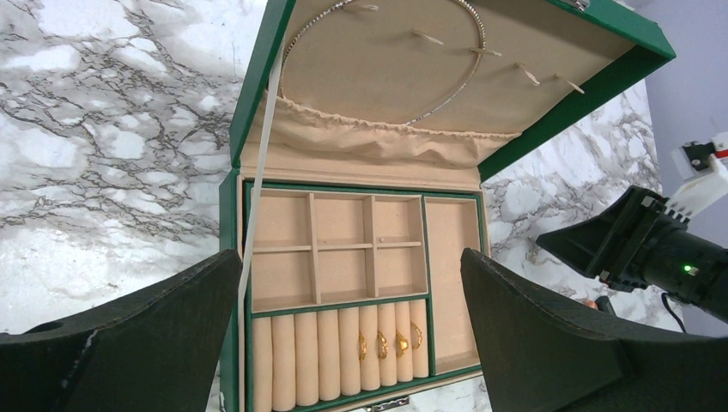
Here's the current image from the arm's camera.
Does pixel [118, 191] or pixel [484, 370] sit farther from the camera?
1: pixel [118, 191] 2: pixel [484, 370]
1
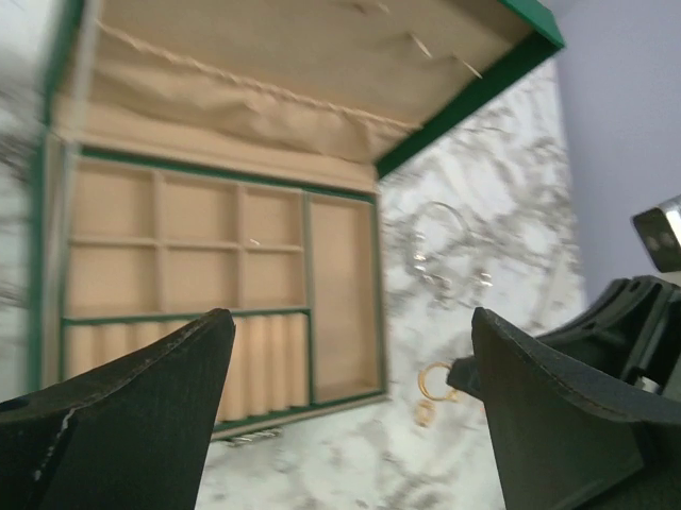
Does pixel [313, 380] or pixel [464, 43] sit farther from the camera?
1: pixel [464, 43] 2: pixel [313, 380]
2
